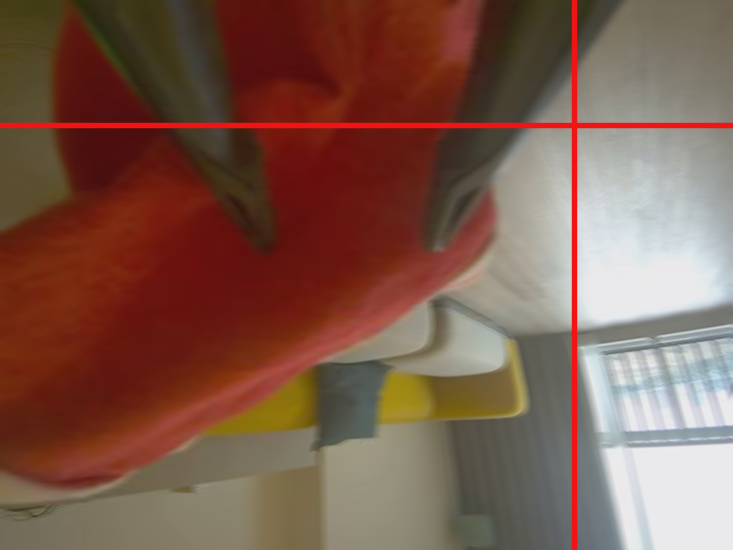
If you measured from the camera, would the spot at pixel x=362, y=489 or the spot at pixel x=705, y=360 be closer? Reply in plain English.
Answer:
The nearer to the camera, of the spot at pixel x=362, y=489 and the spot at pixel x=705, y=360, is the spot at pixel x=362, y=489.
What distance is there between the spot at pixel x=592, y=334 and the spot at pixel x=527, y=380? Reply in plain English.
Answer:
A string stretched from the spot at pixel x=592, y=334 to the spot at pixel x=527, y=380 would measure 0.62 meters.
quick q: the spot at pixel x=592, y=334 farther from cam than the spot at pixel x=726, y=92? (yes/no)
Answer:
yes
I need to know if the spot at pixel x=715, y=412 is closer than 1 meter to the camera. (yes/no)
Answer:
no
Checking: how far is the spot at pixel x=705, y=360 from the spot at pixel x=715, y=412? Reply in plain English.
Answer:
The Euclidean distance from the spot at pixel x=705, y=360 to the spot at pixel x=715, y=412 measures 0.35 meters.
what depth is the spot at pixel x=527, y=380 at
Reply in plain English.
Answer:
The spot at pixel x=527, y=380 sits 3.14 meters from the camera.
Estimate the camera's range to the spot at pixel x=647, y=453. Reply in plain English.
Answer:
From the lens, the spot at pixel x=647, y=453 is about 2.71 meters away.
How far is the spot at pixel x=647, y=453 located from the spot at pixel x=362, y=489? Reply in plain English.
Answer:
The real-world distance between the spot at pixel x=647, y=453 and the spot at pixel x=362, y=489 is approximately 2.09 meters.
